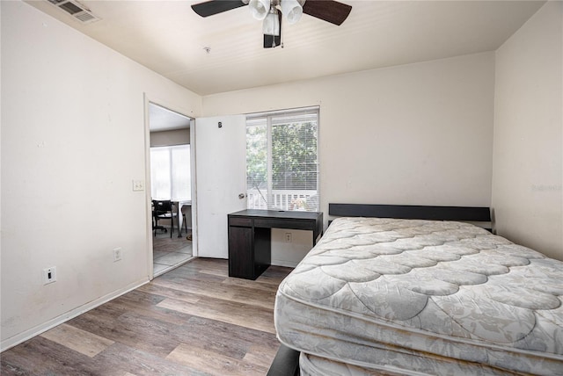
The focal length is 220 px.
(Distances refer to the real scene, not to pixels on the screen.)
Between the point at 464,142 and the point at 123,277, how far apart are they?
378cm

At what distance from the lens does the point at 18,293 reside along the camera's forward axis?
155 cm

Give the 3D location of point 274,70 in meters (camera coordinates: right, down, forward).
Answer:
(-0.08, -1.37, 2.60)

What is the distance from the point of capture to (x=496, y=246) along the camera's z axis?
4.69 feet

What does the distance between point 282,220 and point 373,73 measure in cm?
200

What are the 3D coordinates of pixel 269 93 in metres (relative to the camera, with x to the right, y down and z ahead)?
(-0.16, -1.27, 3.00)

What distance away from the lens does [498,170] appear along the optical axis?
85.1 inches

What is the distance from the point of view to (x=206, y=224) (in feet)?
10.7

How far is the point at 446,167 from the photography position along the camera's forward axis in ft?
7.79

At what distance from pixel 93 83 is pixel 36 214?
120cm

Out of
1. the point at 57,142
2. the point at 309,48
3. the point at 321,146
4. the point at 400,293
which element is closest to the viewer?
the point at 400,293

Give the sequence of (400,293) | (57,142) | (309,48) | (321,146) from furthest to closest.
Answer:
(321,146) → (309,48) → (57,142) → (400,293)

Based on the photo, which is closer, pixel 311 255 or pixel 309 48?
pixel 311 255

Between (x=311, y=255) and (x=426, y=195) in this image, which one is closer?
(x=311, y=255)

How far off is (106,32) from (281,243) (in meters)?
2.79

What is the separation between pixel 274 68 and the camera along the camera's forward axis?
99.8 inches

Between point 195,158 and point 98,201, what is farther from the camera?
point 195,158

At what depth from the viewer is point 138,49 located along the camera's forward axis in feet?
7.07

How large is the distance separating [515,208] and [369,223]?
120cm

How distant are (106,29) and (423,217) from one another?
3459 millimetres

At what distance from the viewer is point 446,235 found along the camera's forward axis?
1713 millimetres

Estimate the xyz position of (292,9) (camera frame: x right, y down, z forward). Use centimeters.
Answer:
(6, -106, 131)

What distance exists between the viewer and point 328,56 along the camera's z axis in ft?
7.57
